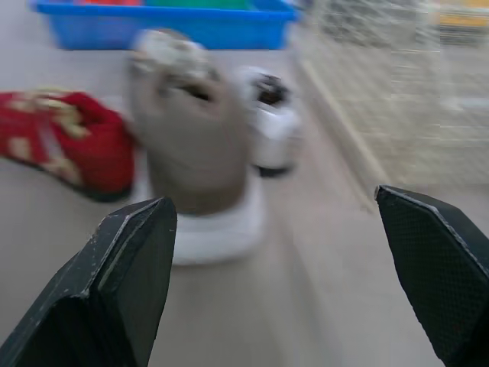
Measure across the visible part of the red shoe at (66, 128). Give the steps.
Actual size ≈ 6.3 cm
Endpoints: (66, 92), (66, 183)
Size in the image = 183 - 92 = 91 px
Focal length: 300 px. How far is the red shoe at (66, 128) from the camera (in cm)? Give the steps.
Distance = focal length · actual size / size in the image = 300 · 6.3 / 91 = 20.8 cm
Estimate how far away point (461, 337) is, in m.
0.061
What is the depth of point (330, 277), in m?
0.185
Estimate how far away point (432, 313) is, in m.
0.071
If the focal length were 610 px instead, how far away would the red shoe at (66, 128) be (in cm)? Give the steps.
Distance = focal length · actual size / size in the image = 610 · 6.3 / 91 = 42.2 cm
